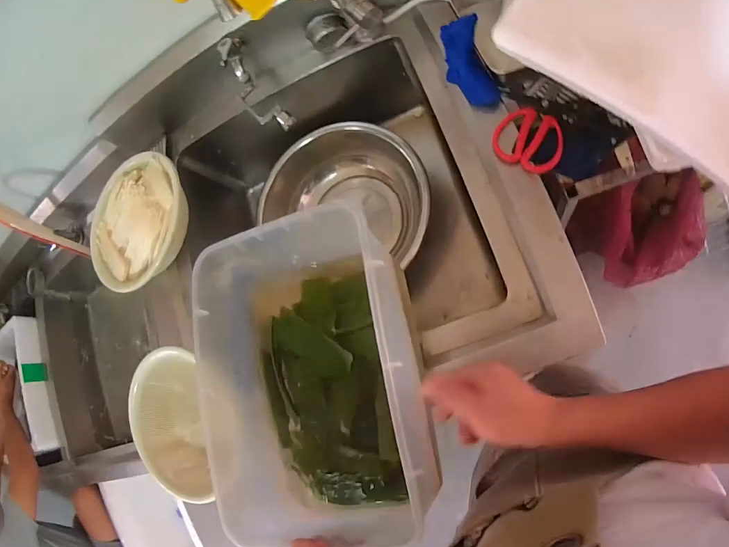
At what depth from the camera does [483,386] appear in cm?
34.7

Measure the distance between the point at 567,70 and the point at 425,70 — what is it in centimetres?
36.2

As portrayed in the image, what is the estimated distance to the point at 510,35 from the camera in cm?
34.5

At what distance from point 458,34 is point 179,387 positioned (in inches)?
29.07

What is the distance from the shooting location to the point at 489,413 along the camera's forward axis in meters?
0.340

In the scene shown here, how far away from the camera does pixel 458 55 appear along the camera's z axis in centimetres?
57.0

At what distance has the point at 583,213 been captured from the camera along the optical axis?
1.129 meters

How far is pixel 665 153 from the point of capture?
299mm

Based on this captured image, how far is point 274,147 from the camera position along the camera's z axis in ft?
3.043

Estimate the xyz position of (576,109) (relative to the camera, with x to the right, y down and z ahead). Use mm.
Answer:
(292, -240, 527)

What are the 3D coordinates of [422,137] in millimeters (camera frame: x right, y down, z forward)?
(118, -294, 889)

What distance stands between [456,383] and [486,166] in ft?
1.107

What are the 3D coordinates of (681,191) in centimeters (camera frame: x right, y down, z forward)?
(83.9, -23.9, 90.9)

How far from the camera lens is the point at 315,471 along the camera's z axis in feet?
1.751

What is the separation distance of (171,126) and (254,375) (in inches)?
21.46

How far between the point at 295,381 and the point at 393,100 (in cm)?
73.5

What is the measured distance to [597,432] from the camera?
0.293 metres

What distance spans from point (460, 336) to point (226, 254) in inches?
13.09
